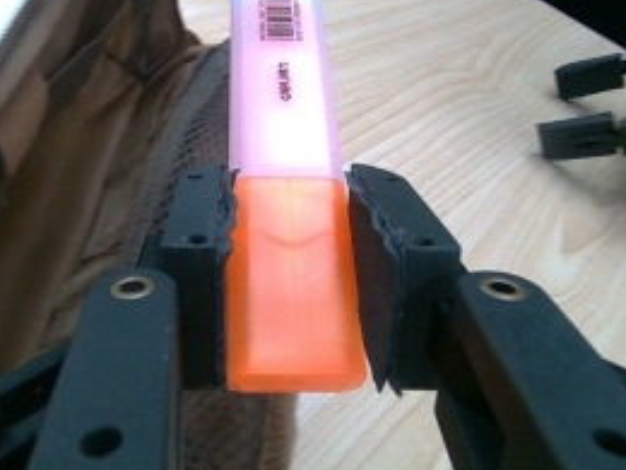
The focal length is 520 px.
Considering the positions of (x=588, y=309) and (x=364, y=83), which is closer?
(x=588, y=309)

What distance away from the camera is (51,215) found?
20.0 cm

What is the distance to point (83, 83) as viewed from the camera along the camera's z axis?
0.218m

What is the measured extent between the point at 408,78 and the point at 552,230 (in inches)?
5.38

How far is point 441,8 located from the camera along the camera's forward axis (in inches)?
17.56

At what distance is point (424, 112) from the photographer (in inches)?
13.41

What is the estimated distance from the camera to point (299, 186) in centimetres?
11.0

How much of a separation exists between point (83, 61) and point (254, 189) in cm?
12.3

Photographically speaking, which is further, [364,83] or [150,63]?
[364,83]

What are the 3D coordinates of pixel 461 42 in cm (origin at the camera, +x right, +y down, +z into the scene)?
(11.4, -15.1, 41.8)

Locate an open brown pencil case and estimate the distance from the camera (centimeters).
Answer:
(44, 169), 20.6 centimeters

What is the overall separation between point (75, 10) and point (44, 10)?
41mm

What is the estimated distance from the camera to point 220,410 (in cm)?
13.8

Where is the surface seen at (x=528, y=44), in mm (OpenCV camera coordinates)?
(177, -158, 447)

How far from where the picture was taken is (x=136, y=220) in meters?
0.157

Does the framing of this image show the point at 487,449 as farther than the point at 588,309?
No

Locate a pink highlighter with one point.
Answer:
[287,109]

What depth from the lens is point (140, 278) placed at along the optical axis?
0.248ft

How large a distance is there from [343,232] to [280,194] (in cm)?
1.5
